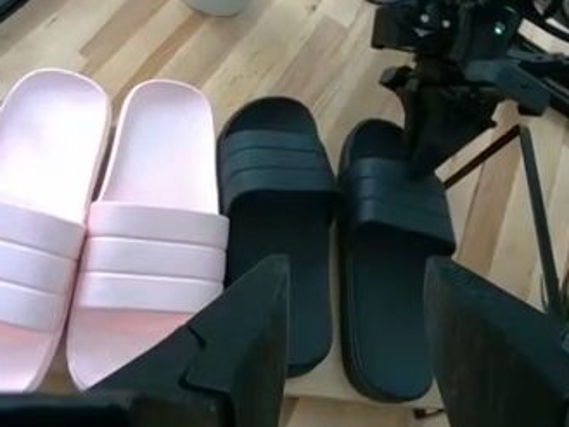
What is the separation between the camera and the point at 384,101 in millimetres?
650

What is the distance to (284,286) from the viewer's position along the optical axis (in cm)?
9.5

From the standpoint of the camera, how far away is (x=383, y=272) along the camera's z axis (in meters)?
0.459

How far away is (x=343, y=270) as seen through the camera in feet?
1.499

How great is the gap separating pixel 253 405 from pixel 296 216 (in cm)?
36.8

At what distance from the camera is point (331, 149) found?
23.41 inches

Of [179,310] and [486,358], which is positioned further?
[179,310]

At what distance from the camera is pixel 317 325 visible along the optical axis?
419mm

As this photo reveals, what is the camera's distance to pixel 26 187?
0.392 meters

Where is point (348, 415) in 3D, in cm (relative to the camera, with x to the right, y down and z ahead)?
(5.5, 17.0, 47.6)

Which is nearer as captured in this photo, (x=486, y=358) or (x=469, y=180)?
(x=486, y=358)

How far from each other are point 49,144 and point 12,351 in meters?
0.149

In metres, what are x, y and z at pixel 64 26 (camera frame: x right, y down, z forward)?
(-0.215, -0.184, 0.553)

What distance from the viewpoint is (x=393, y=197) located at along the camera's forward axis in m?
0.464

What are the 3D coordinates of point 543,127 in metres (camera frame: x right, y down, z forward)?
(0.347, -0.115, 0.723)

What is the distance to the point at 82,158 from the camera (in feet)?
1.367

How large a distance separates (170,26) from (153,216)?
29.8 centimetres

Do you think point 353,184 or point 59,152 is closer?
point 59,152

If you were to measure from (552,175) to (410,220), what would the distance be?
33.5 cm

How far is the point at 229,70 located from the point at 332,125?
0.126 m

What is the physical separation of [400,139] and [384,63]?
197 mm

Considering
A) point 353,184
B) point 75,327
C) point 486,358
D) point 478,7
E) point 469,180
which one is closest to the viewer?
point 486,358

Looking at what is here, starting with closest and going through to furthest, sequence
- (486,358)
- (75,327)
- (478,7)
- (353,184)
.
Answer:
1. (486,358)
2. (75,327)
3. (478,7)
4. (353,184)
